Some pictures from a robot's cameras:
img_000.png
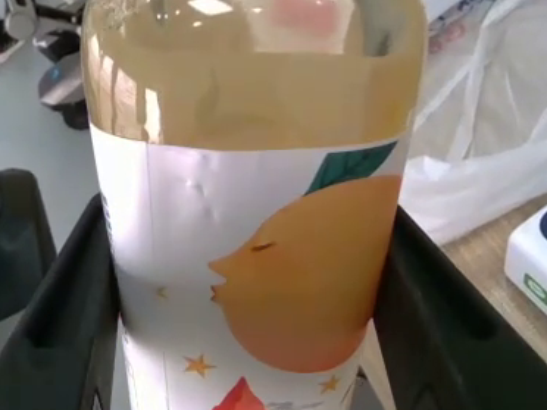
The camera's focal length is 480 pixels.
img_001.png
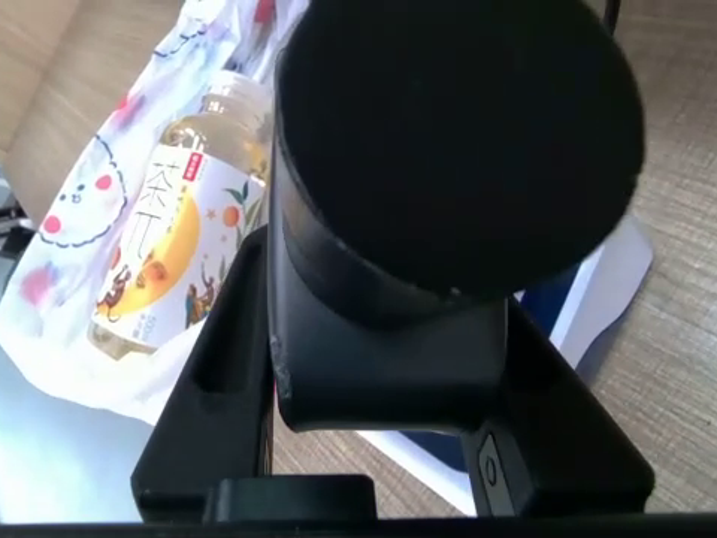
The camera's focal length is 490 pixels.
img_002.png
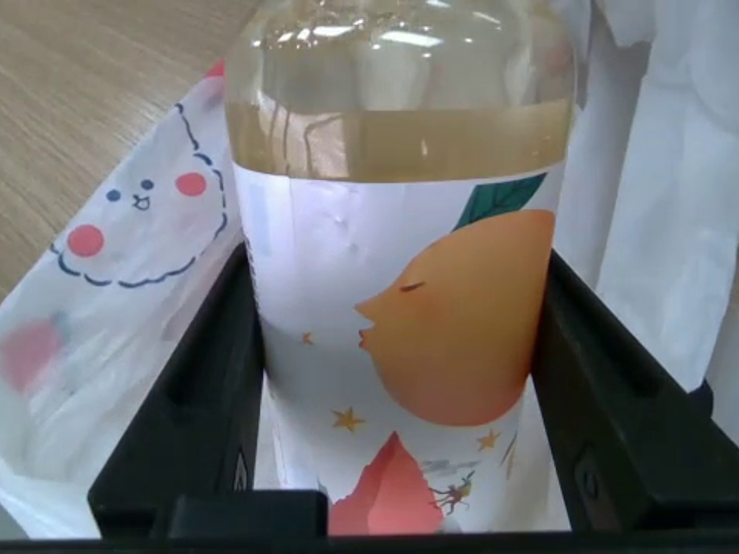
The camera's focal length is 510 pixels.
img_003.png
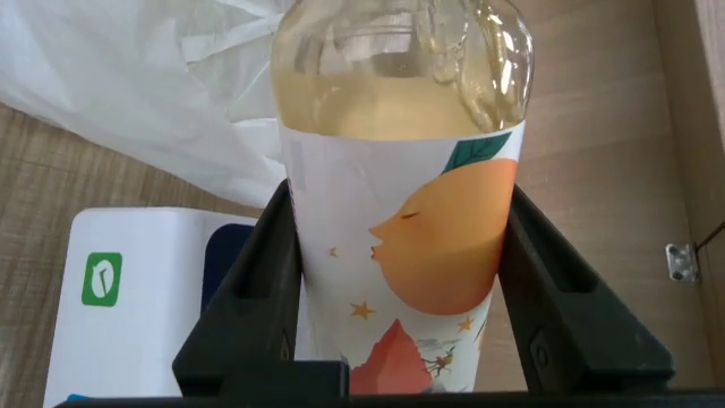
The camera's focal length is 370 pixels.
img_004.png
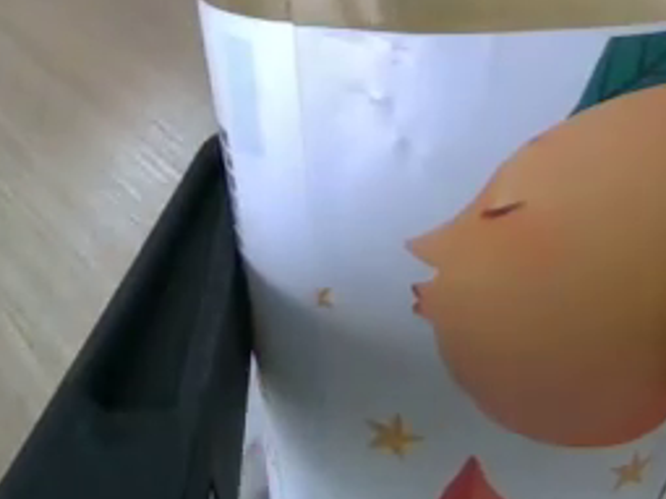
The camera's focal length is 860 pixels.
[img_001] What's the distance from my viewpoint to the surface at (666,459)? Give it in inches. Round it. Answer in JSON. {"value_in": 7}
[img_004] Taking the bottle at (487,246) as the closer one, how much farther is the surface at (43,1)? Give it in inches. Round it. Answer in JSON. {"value_in": 15}
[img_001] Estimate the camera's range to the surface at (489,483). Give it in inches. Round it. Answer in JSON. {"value_in": 3}
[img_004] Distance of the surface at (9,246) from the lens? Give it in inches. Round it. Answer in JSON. {"value_in": 15}
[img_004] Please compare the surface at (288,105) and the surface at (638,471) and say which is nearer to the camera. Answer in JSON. {"value": "surface at (288,105)"}
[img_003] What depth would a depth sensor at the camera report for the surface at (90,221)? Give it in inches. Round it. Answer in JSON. {"value_in": 5}
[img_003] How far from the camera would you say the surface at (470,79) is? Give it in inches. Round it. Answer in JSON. {"value_in": 3}
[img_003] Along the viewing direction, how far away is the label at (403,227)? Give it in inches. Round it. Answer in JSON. {"value_in": 3}
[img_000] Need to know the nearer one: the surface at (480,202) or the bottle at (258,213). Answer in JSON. {"value": "bottle at (258,213)"}
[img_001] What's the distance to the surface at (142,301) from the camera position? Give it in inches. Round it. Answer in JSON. {"value_in": 10}
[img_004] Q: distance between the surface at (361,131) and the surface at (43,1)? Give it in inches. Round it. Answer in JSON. {"value_in": 18}
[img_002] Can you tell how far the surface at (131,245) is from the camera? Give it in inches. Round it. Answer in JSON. {"value_in": 7}
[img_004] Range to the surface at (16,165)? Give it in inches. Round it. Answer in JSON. {"value_in": 16}
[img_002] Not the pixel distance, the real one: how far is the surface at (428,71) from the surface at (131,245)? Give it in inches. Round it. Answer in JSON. {"value_in": 6}
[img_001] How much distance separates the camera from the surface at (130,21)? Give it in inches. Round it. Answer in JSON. {"value_in": 19}
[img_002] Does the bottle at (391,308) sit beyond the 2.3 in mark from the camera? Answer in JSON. {"value": true}
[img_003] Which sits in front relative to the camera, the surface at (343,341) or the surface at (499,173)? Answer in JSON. {"value": "surface at (499,173)"}
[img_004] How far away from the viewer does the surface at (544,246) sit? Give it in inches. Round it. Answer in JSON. {"value_in": 3}
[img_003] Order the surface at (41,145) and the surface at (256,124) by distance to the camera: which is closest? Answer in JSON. {"value": "surface at (41,145)"}
